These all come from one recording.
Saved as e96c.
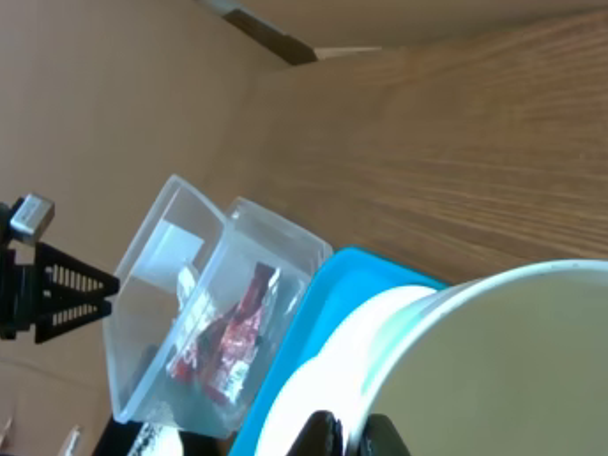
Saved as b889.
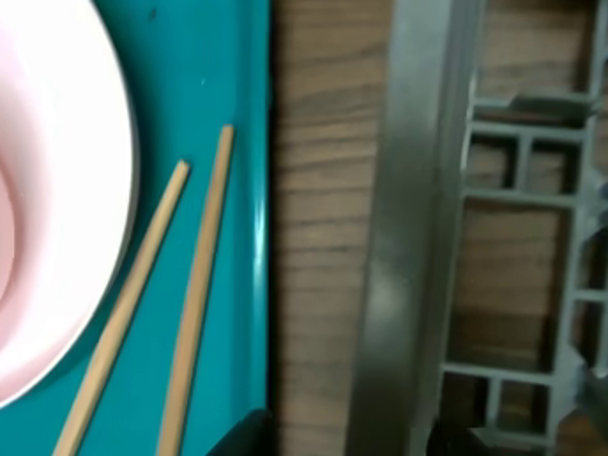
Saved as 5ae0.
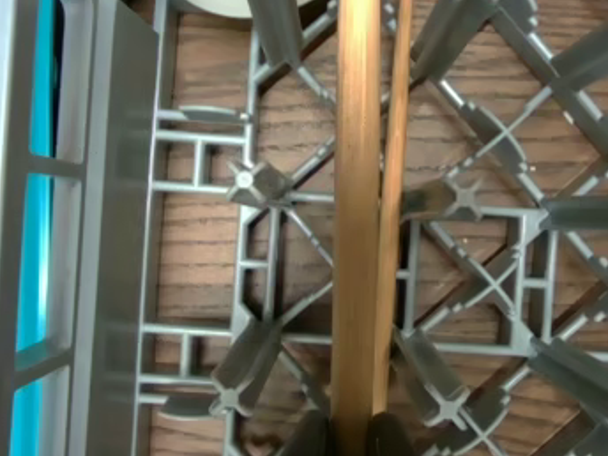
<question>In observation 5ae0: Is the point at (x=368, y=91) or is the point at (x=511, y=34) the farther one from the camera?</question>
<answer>point at (x=511, y=34)</answer>
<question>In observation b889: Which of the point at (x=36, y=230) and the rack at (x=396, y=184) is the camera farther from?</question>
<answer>point at (x=36, y=230)</answer>
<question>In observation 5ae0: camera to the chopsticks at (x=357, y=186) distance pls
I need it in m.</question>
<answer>0.095</answer>
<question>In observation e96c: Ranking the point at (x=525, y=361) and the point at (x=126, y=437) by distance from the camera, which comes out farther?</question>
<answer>point at (x=126, y=437)</answer>
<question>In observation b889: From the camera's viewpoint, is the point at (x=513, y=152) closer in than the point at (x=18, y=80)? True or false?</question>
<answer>True</answer>
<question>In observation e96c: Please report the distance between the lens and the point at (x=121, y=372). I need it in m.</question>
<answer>0.542</answer>
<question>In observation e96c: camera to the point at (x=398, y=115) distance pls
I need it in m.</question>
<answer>0.523</answer>
